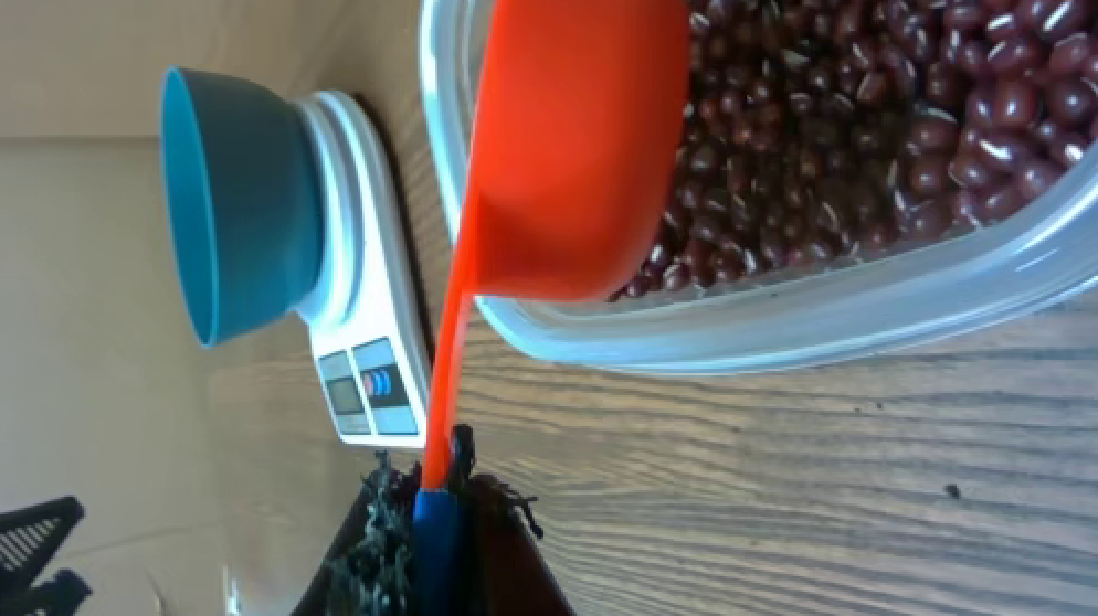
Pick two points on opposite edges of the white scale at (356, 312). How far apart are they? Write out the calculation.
True span ≈ 21.1 cm
Edge pixels: (316, 94), (384, 445)
Span in the image = √((384 - 316)² + (445 - 94)²) = 358 px
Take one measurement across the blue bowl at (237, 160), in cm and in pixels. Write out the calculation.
True span ≈ 13.7 cm
Edge pixels: (228, 77), (258, 325)
Span in the image = √((258 - 228)² + (325 - 77)²) = 250 px
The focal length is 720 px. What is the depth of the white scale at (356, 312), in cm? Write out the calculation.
Depth = focal length × true span / span in the image = 720 × 21.1 / 358 = 42.4 cm
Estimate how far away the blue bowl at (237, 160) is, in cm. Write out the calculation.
Depth = focal length × true span / span in the image = 720 × 13.7 / 250 = 39.5 cm
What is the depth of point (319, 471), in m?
0.61
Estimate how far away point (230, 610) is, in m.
1.12
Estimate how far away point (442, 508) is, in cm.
7.8
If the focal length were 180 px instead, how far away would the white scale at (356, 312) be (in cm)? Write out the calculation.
Depth = focal length × true span / span in the image = 180 × 21.1 / 358 = 10.6 cm
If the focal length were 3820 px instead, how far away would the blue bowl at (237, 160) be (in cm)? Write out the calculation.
Depth = focal length × true span / span in the image = 3820 × 13.7 / 250 = 209.3 cm
